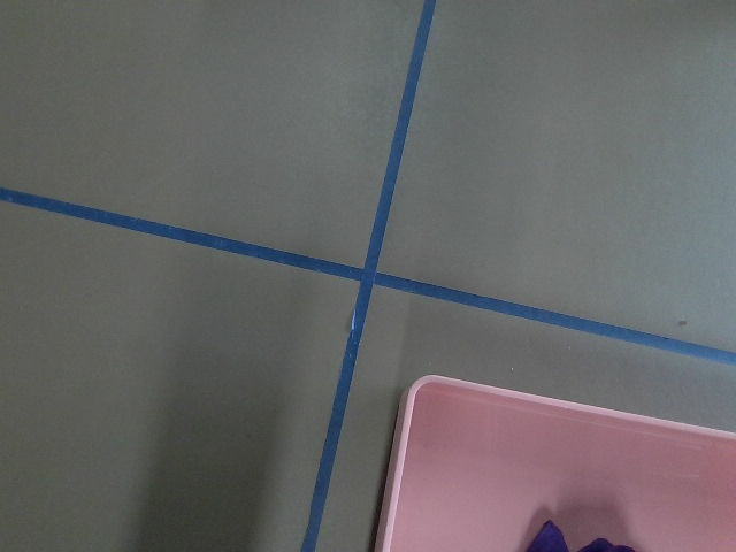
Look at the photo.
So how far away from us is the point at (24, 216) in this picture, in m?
0.414 m

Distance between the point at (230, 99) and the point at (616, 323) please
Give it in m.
0.365 m

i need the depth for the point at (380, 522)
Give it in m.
0.373 m

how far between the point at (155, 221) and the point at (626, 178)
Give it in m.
0.389 m

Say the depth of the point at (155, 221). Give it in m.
0.419 m

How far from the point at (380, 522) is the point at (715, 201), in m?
0.379 m

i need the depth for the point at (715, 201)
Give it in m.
0.451 m

